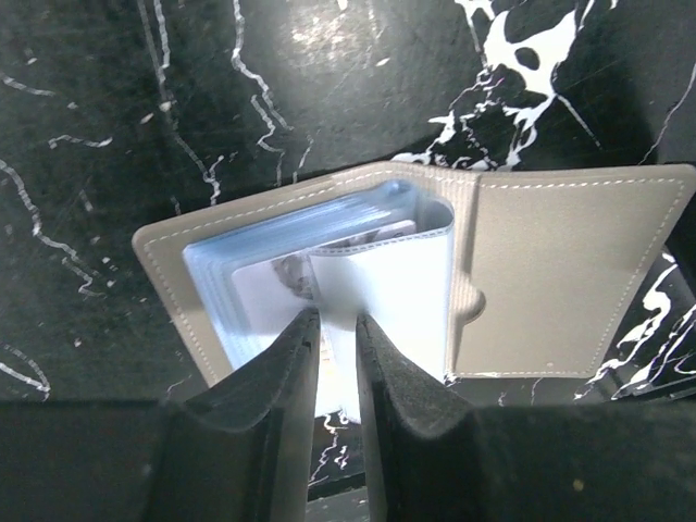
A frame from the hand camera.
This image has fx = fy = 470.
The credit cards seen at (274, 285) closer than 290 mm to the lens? yes
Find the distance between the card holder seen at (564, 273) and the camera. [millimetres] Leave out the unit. 152
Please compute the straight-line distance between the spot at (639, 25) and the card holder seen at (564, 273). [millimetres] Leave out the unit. 75
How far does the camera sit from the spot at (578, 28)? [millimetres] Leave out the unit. 129
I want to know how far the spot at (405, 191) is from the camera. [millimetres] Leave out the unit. 136
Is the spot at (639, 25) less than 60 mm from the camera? no
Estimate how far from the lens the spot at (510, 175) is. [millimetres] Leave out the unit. 132
